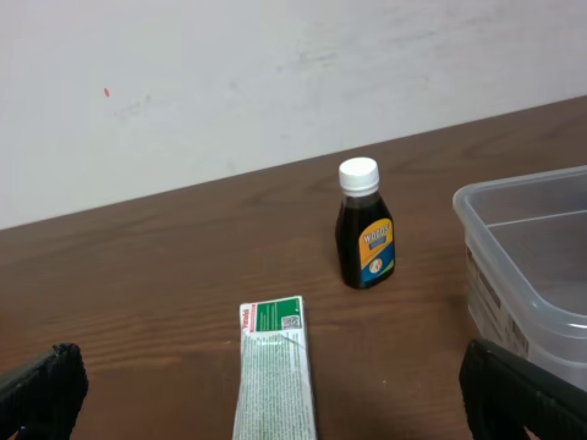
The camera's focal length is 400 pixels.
(1) Is the small dark bottle left or right of the gripper, and by how much (centimetres)?
Solution: 8.1 centimetres right.
(2) How far in front of the end effector tip, along its axis, is the container seen at column 558, row 224 (centimetres)?
Solution: Around 17.9 centimetres to go.
(3) Need depth of the small dark bottle from the camera. Use centimetres.
Solution: 31.5 centimetres.
(4) Please say if the container seen at column 558, row 224 is on the left or right of the tool.
Solution: Right, as far as I can tell.
